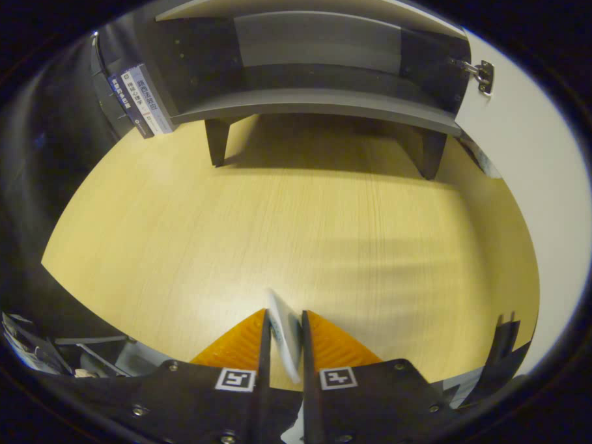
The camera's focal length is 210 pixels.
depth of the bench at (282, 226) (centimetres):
23
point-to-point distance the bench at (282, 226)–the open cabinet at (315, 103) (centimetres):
15
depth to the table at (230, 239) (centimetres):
23
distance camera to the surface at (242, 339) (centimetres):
10
